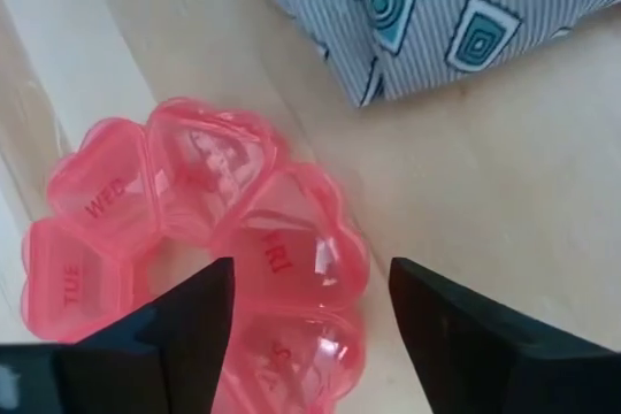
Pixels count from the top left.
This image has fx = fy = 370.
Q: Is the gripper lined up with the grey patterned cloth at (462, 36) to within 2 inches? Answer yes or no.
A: no
